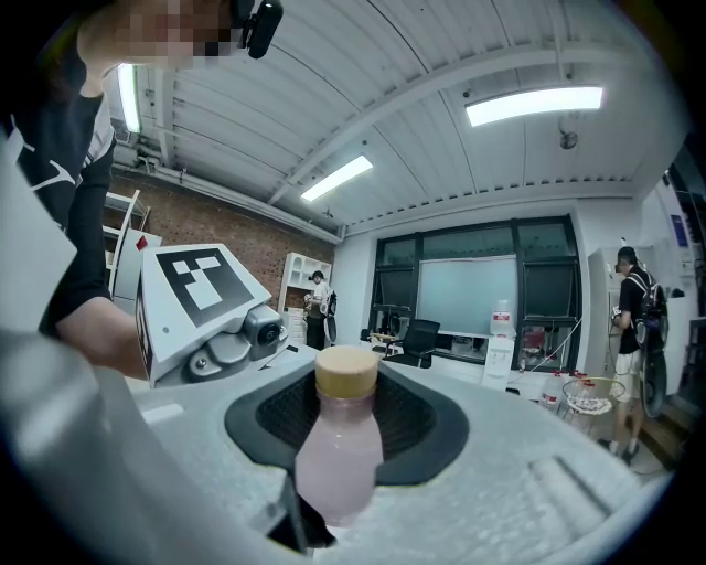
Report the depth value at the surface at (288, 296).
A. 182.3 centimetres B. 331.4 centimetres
B.
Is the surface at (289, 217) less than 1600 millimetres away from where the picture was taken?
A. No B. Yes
A.
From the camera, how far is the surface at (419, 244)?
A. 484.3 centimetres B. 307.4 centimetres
B.
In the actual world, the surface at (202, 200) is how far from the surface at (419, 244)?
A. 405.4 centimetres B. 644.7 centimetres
A.
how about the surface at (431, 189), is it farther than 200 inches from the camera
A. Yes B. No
B.
